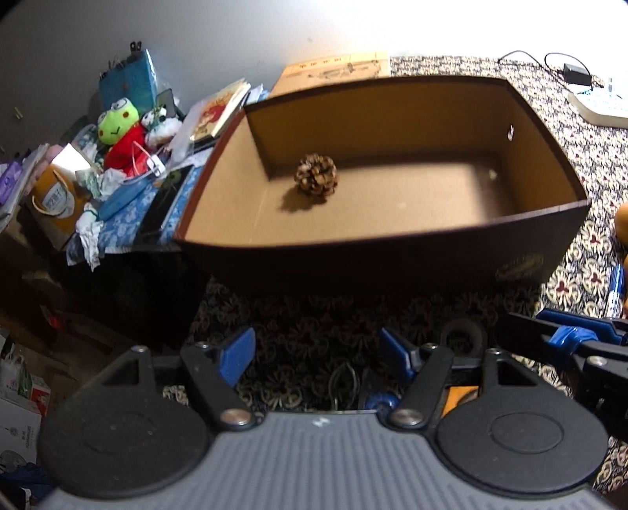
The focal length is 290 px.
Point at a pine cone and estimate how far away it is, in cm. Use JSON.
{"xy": [316, 177], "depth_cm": 31.3}
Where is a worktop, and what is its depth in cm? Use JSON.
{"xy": [298, 321], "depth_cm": 26.2}
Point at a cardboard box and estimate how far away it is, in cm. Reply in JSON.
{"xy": [392, 250], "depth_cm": 17.1}
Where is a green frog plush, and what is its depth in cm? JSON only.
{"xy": [118, 133], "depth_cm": 56.6}
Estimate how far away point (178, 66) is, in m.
0.590
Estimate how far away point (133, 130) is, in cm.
53.8
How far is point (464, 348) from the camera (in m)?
0.210
